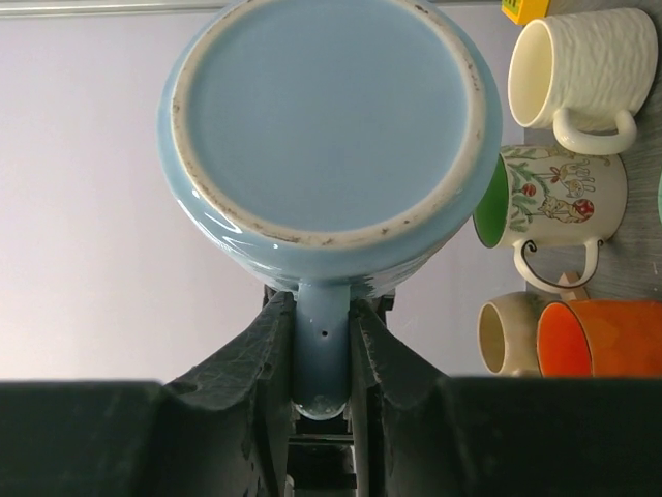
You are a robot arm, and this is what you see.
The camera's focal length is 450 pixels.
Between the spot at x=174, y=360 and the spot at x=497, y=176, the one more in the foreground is the spot at x=497, y=176.
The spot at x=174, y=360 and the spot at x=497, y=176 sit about 548 mm from each other.
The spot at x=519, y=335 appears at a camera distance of 461 mm.
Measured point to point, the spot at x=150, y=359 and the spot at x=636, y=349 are 645 mm apart.
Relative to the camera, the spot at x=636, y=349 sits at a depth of 321 mm.
